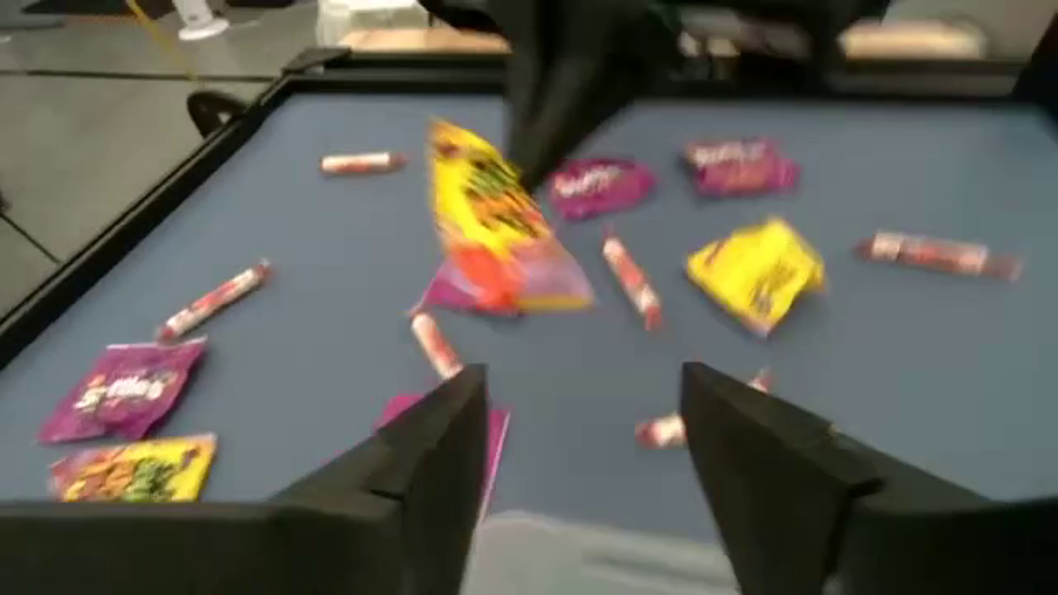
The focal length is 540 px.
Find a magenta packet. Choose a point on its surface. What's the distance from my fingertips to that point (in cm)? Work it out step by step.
Where the fingertips would meet: at (582, 396), depth ≈ 11.0 cm
Magenta packet: at (600, 187), depth ≈ 42.5 cm
Ahead = object depth - fingertip depth = 42.5 - 11.0 = 31.5 cm
Right of the fingertips ≈ 4.4 cm
Down from the fingertips ≈ -11.0 cm
Straight-line distance = √(ahead² + right² + down²) = √(31.5² + 4.4² + (-11.0)²) = 33.7 cm
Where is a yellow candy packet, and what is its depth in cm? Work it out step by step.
Location: (754, 266)
Edge pixels: (719, 302), (799, 236)
Size in pixels = √((799 - 719)² + (302 - 236)²) = 104 px
Actual size ≈ 6.4 cm
Depth = focal length × actual size / size in pixels = 540 × 6.4 / 104 = 33.2 cm
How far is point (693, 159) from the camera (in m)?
0.434
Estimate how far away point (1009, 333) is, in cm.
30.1
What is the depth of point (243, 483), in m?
0.286
